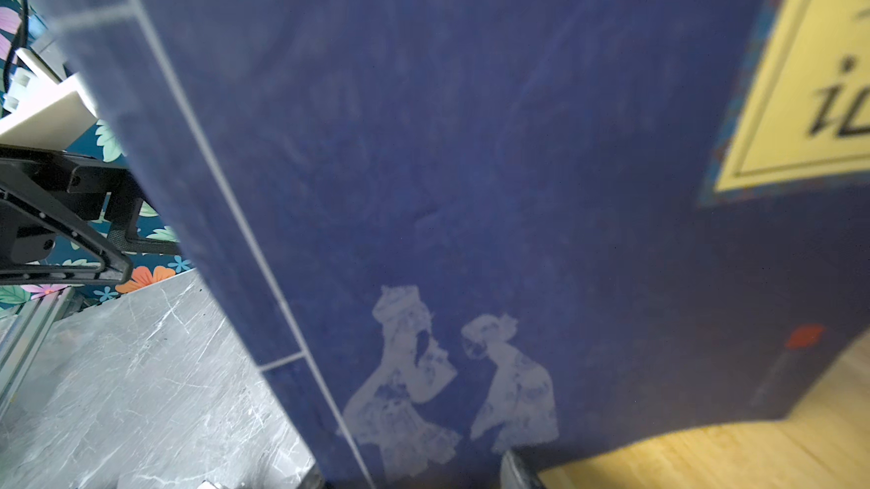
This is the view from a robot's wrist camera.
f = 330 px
Input: If you nudge a selection box from the frontmost navy book located at [518, 210] to the yellow label located at [802, 135] on this image using arrow keys, do you press right or left?
Output: right
Input: Reading this image like a line of Arabic text, which would you reach first, the yellow label located at [802, 135] or the frontmost navy book located at [518, 210]?
Output: the yellow label
